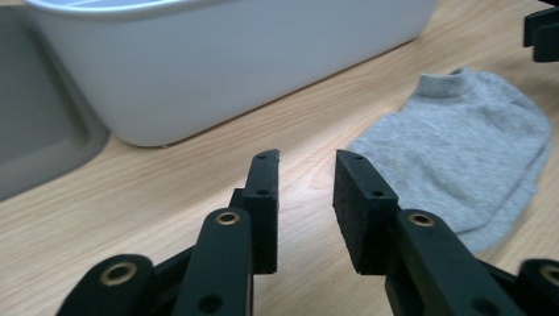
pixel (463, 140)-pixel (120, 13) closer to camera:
Pixel (120, 13)
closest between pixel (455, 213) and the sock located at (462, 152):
Pixel (455, 213)
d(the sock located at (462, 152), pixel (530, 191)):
3.9 cm
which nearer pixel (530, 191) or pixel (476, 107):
Pixel (530, 191)
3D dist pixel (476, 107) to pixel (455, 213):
8.1 cm
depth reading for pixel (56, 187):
14.3 cm
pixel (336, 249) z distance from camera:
13.2 cm
